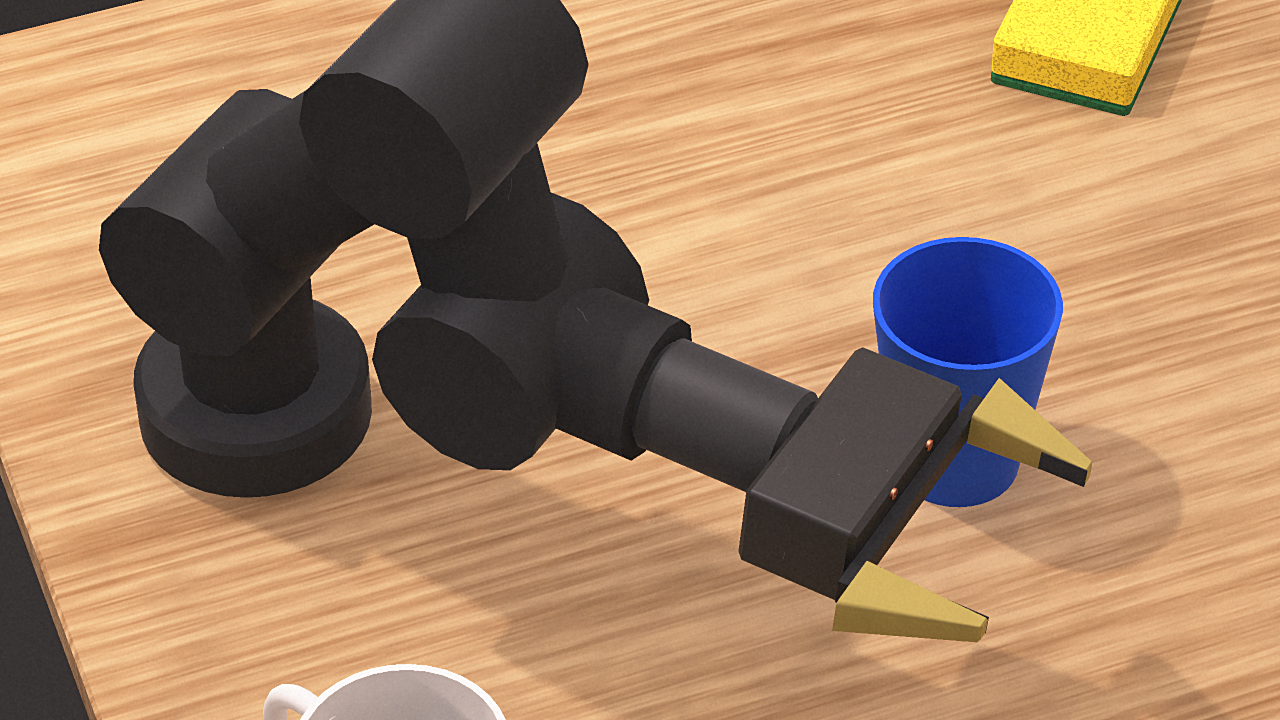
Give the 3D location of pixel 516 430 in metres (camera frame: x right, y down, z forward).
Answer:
(-0.051, 0.029, 1.540)

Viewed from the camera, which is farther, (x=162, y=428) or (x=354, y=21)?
(x=354, y=21)

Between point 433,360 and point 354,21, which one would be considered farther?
point 354,21

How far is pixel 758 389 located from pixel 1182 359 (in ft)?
1.04

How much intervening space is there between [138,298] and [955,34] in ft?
1.64

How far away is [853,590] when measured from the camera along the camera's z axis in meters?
1.46

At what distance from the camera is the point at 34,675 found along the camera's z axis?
2.63m

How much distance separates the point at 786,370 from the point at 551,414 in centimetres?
24.3

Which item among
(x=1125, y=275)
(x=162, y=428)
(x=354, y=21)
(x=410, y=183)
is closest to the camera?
(x=410, y=183)

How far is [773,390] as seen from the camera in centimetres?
152.1

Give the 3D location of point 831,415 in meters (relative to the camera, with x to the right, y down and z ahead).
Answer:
(0.079, 0.023, 1.520)

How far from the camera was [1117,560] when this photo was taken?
1.67 m

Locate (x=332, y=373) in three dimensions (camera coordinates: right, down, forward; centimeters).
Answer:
(-14.2, 0.6, 170.7)

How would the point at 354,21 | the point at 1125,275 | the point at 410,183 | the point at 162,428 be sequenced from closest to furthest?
the point at 410,183 < the point at 162,428 < the point at 1125,275 < the point at 354,21

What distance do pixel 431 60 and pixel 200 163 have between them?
18.6 cm

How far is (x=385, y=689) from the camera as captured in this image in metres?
1.51

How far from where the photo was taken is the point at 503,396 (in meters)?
1.53

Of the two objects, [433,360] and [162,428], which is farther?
[162,428]

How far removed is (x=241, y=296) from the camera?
5.247ft

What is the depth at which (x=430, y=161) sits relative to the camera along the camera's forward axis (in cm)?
147.2

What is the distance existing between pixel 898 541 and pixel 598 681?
0.518 feet

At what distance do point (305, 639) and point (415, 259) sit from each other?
0.658ft

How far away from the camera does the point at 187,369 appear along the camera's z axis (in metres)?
1.69
